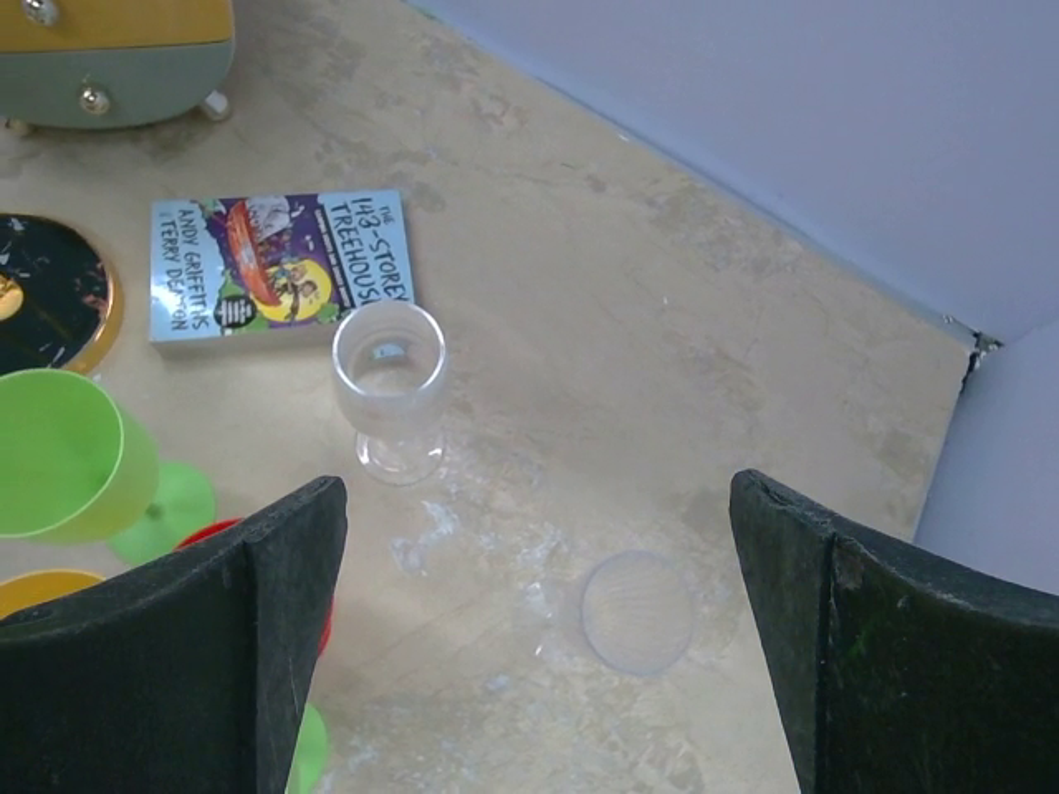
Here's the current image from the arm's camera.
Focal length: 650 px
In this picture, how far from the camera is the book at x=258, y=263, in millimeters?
518
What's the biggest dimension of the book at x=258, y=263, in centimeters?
19.7
